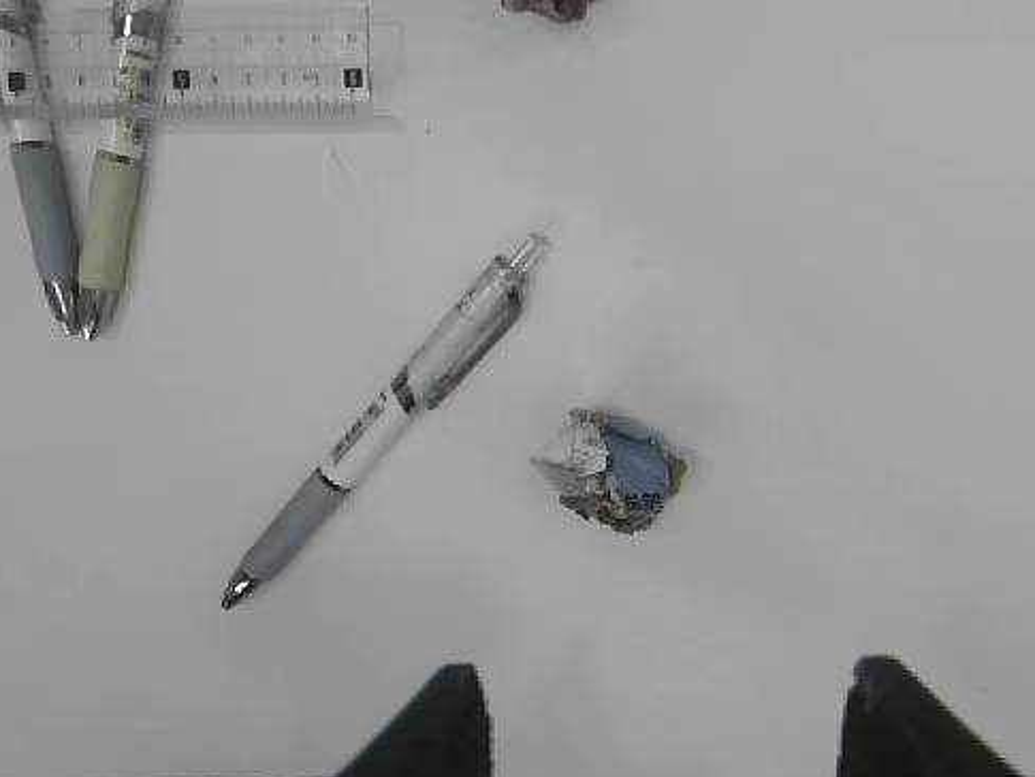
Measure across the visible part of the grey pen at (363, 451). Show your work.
Physical size: about 14.9 cm
Endpoints: (229, 607), (547, 241)
Size in pixels = sqrt((547 - 229)^2 + (607 - 241)^2) = 485 px
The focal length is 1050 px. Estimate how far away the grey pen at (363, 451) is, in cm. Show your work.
Distance = focal length * physical size / size in pixels = 1050 * 14.9 / 485 = 32.3 cm
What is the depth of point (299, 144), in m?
0.31
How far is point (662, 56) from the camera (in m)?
0.29
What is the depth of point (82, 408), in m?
0.33
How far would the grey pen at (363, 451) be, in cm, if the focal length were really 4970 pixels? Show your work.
Distance = focal length * physical size / size in pixels = 4970 * 14.9 / 485 = 152.7 cm
